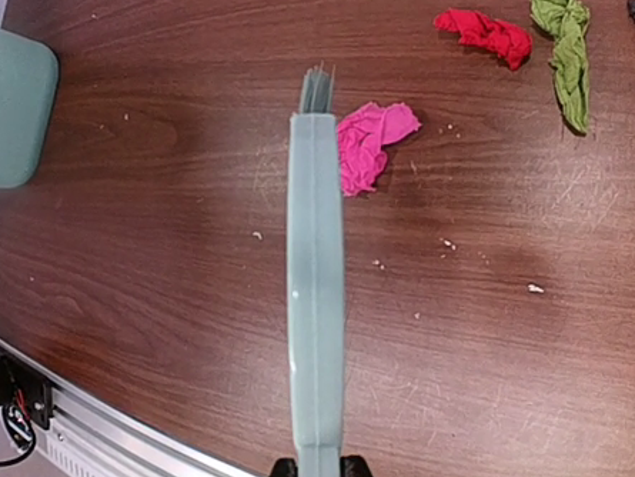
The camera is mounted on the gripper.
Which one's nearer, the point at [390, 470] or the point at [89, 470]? the point at [390, 470]
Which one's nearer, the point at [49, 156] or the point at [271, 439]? the point at [271, 439]
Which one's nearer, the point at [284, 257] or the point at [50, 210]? the point at [284, 257]
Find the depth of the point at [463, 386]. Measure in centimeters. 28.8cm
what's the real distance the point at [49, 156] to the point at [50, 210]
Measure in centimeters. 6.4cm
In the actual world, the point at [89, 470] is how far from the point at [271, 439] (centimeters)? 27.4cm
